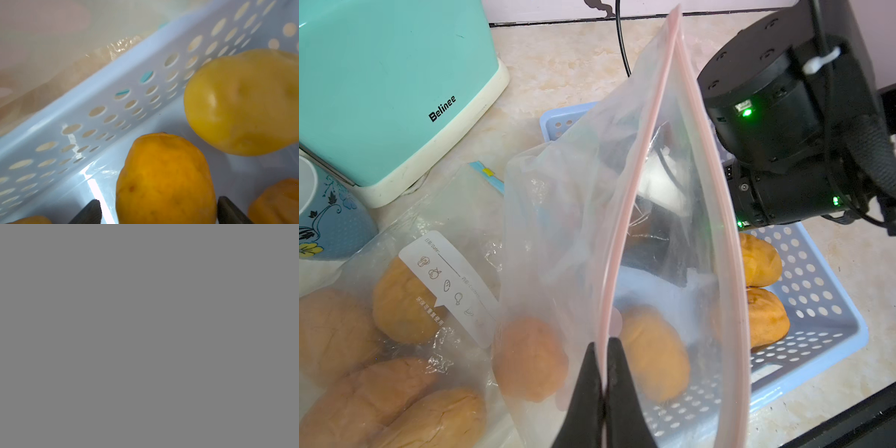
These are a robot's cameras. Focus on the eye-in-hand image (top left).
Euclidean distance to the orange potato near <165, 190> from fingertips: 3 centimetres.
